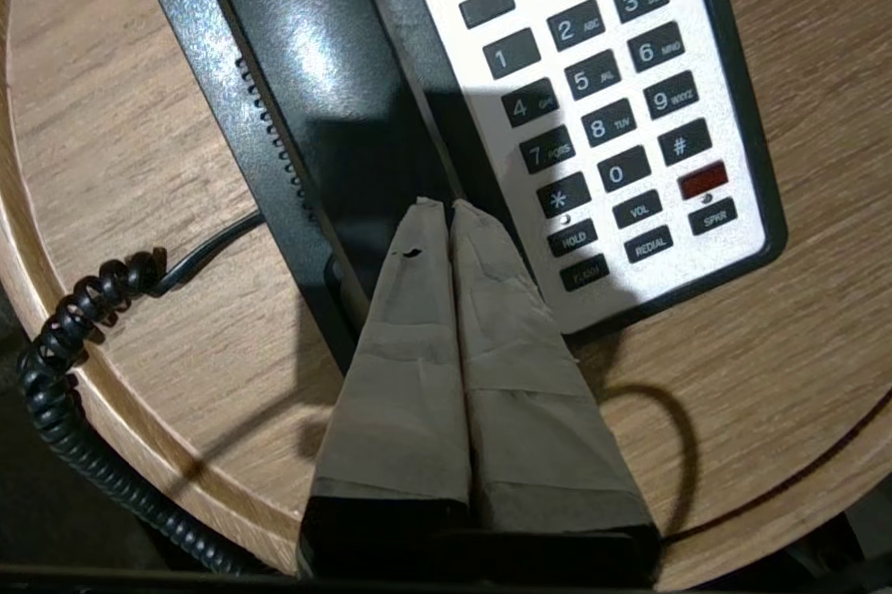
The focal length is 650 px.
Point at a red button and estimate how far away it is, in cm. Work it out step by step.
Pixel: (706, 178)
Endpoints: (680, 190), (725, 170)
Size in pixels = sqrt((725 - 680)**2 + (190 - 170)**2) = 49 px
Actual size ~ 1.6 cm
Distance from the camera = focal length * actual size / size in pixels = 650 * 1.6 / 49 = 21.2 cm
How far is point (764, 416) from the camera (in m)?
0.246
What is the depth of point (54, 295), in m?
0.233
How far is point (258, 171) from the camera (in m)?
0.200
